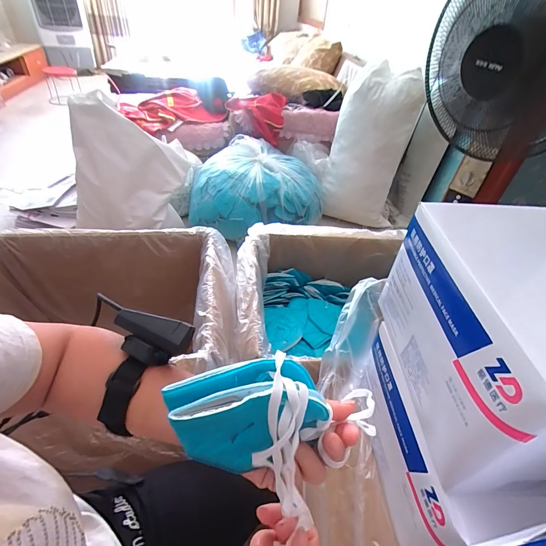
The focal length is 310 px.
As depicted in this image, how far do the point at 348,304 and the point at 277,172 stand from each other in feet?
4.019

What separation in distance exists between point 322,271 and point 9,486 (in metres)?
0.861

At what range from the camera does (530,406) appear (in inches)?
8.59

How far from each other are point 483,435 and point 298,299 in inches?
26.70

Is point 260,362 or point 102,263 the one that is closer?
point 260,362

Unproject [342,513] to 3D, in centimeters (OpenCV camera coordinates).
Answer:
(10.4, 36.3, 47.4)

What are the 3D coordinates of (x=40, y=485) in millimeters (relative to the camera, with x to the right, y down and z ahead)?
(-149, 136, 201)

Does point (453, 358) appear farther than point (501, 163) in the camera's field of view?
No

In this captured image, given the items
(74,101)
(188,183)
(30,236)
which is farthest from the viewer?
(188,183)

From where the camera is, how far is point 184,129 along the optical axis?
1855 mm

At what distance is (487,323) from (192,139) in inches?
75.70

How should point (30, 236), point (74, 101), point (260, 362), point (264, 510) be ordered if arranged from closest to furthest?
point (260, 362)
point (264, 510)
point (30, 236)
point (74, 101)

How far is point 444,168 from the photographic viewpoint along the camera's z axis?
1573mm

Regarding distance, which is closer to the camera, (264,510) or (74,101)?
(264,510)

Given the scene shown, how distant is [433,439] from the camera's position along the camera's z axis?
33.3 centimetres

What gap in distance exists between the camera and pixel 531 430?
220 mm

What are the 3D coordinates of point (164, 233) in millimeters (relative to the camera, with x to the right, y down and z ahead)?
(-299, -109, 866)

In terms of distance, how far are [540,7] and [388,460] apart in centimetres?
87.3

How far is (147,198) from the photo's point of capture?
1.315 m

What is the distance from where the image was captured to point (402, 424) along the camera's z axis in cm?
39.9

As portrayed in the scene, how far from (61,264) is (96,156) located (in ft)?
1.739

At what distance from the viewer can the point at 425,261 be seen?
35.4 centimetres

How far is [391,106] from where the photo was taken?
1662mm
